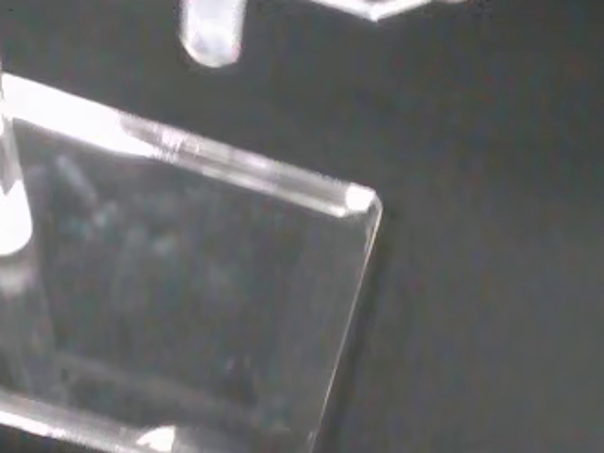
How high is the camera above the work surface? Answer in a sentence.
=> It's 290 millimeters up.
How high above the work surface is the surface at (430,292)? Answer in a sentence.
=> It's 0 millimeters up.
